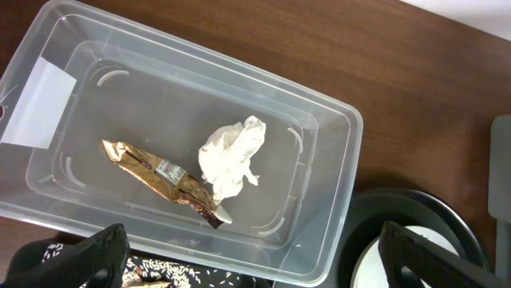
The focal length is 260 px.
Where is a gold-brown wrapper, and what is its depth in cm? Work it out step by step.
Pixel: (162, 175)
Endpoints: (110, 141), (215, 210)
Apparent span = √((215 - 110)² + (210 - 141)²) = 126 px
Physical span ≈ 13.7 cm
Distance = focal length · physical span / apparent span = 260 · 13.7 / 126 = 28.3 cm
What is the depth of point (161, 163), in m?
0.30
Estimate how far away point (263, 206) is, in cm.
34.8
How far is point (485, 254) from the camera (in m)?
0.40
